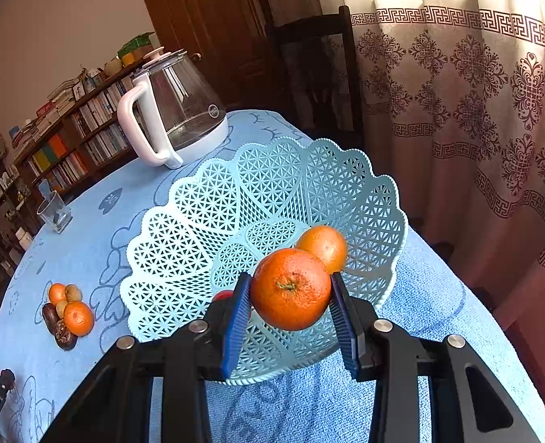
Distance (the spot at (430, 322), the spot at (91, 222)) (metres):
0.506
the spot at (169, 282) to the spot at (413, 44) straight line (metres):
0.832
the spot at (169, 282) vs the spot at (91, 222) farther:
spot at (91, 222)
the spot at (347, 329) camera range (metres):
0.077
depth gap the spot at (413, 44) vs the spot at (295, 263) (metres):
0.404
